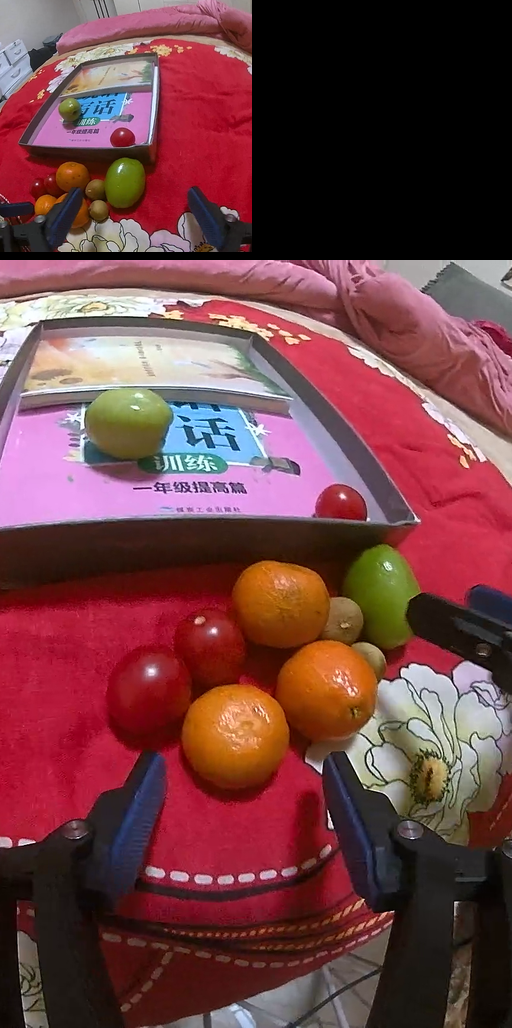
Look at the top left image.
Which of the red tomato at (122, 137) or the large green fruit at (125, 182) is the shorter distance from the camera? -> the large green fruit
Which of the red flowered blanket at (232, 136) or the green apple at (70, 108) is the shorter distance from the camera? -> the red flowered blanket
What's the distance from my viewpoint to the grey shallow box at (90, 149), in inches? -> 6.2 in
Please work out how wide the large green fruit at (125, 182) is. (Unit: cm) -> 4.4 cm
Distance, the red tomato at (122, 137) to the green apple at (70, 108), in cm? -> 11.5 cm
